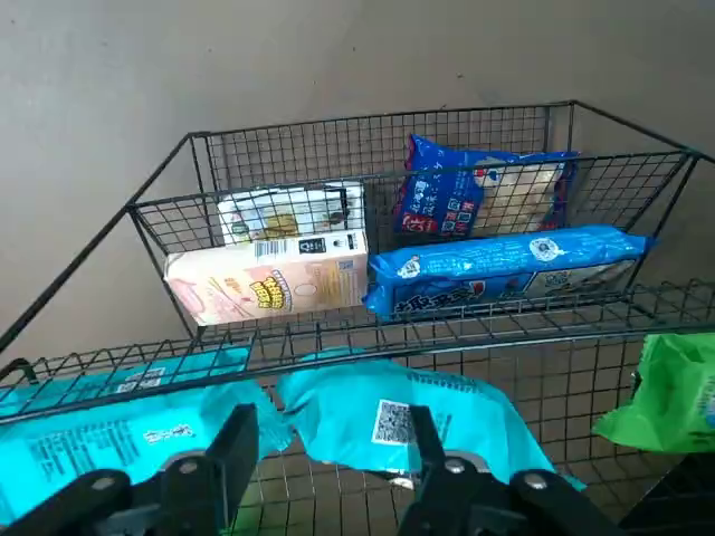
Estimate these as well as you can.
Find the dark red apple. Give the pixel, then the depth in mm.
not found

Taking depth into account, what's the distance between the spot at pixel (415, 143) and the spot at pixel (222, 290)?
approx. 255 millimetres

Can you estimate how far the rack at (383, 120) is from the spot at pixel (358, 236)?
approx. 215 millimetres

